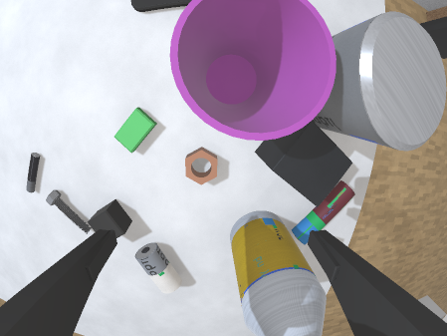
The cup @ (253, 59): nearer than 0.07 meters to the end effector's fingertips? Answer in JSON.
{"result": false}
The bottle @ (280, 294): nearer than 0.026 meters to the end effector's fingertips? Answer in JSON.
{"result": false}
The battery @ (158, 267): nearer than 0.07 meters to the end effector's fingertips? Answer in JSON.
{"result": false}
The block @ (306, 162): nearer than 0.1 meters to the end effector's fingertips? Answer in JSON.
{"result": true}
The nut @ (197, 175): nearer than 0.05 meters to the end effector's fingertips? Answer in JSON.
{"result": false}
